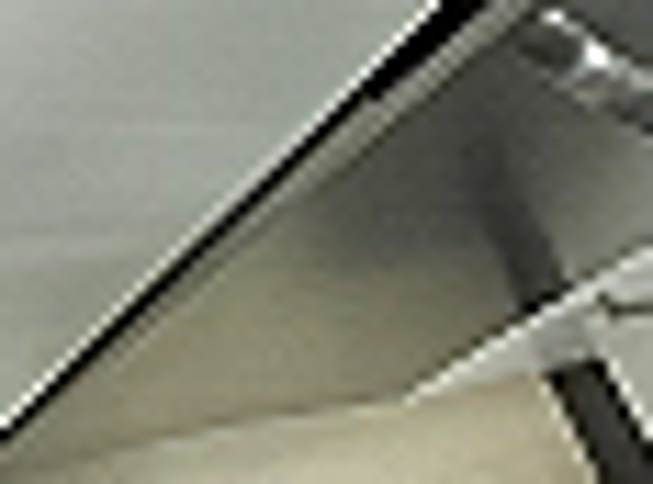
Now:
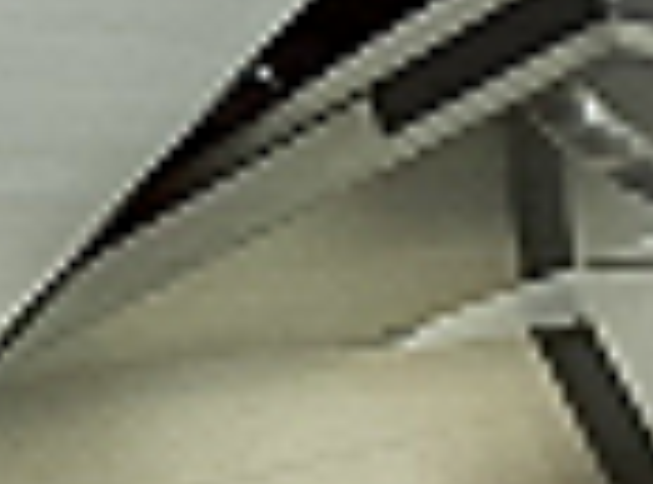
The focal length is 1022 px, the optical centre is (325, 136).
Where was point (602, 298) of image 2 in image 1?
[613, 336]
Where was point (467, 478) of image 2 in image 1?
out of view
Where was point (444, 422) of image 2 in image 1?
[457, 466]
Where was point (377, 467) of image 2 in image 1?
out of view
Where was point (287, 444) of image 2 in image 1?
out of view
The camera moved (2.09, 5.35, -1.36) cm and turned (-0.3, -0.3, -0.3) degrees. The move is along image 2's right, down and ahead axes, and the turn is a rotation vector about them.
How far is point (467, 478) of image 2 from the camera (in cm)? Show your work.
Match in image 1: out of view, so can't triangulate
Depth ≈ 145.7 cm
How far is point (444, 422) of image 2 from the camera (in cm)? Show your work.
Match in image 1: (457, 466)
Lens distortion: small
With the camera's turn undone = (457, 466) rotated by (0.3, 0.3, 0.3) degrees = (461, 461)
Shift in y = 461 - 422 = 39 px
Pixels from centre = 461 - 136 = 325 px
Depth = (focal length * move down - pixels from centre * move ahead) / shift = (1022 * 5.35 - 325 * (-1.36)) / 39 = (5467.7 - (-442)) / 39 = 5909.7 / 39 = 151.5 cm
